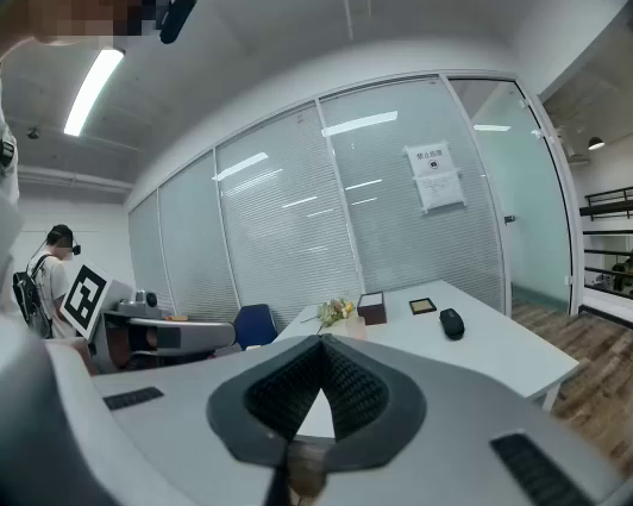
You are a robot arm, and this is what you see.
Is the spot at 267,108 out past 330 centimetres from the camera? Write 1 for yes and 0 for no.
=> 0
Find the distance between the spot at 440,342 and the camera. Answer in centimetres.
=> Around 50 centimetres.
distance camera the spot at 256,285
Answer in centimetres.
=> Close to 151 centimetres.
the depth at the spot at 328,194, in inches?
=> I'd say 51 inches.
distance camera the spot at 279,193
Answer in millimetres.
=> 1413 millimetres from the camera.
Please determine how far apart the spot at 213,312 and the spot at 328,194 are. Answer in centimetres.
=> 161 centimetres
